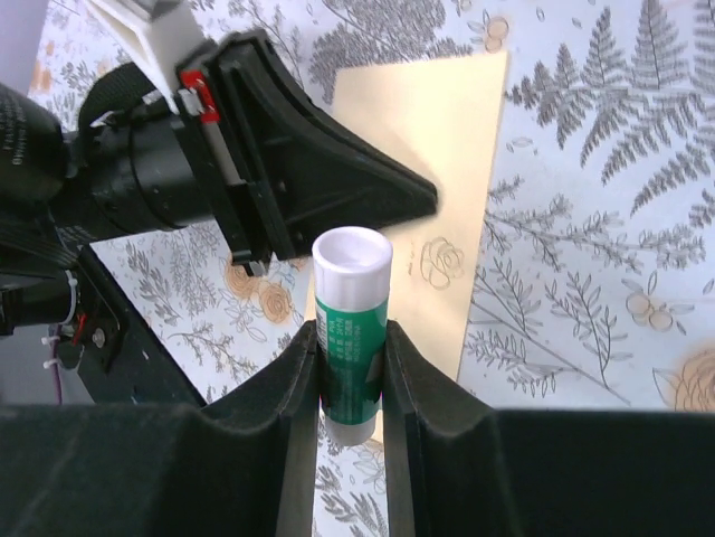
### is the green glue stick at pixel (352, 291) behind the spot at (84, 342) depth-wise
no

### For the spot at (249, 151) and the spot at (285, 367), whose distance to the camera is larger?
the spot at (249, 151)

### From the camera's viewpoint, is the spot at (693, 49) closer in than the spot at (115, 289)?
yes

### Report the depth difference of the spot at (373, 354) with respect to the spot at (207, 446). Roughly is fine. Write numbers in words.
eight centimetres

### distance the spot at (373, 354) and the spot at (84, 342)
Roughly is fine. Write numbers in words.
forty-seven centimetres

